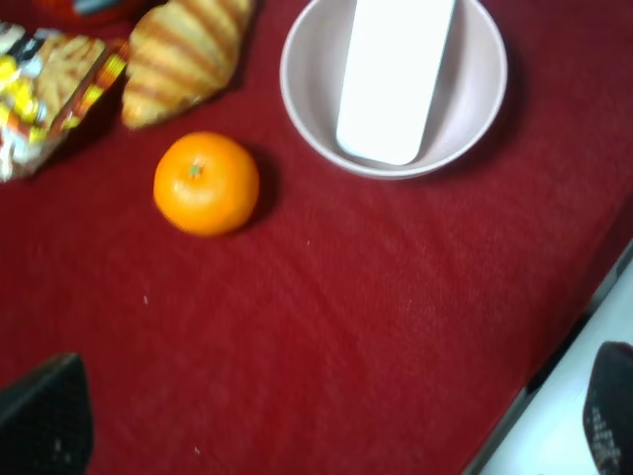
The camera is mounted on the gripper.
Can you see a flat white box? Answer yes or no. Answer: yes
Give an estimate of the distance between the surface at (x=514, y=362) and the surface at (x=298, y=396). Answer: around 15.7 centimetres
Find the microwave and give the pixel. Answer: not in view
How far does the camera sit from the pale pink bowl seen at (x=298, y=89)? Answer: around 42.9 centimetres
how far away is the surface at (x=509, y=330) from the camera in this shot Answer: around 43.5 centimetres
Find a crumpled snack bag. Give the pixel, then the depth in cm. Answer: (x=45, y=80), 45.9 centimetres
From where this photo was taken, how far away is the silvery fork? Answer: not in this picture
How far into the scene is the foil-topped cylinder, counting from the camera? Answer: no foil-topped cylinder visible
